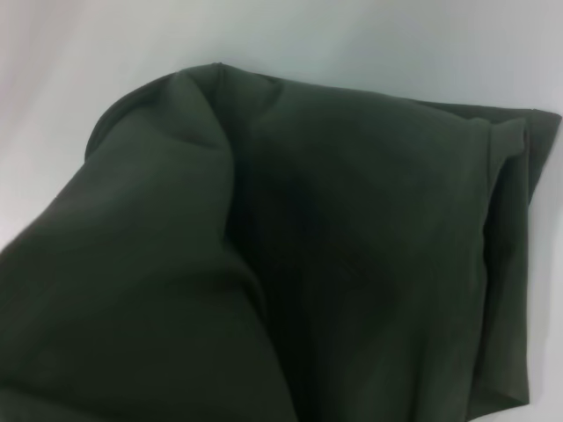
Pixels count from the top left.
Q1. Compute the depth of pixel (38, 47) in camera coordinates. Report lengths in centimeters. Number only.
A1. 49.8

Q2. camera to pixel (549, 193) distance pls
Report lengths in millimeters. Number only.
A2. 259

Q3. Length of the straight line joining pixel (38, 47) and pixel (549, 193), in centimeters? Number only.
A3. 45.3

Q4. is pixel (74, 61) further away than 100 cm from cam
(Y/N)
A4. N

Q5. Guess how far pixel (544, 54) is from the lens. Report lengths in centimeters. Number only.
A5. 27.1

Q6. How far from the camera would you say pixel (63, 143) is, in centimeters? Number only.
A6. 43.8

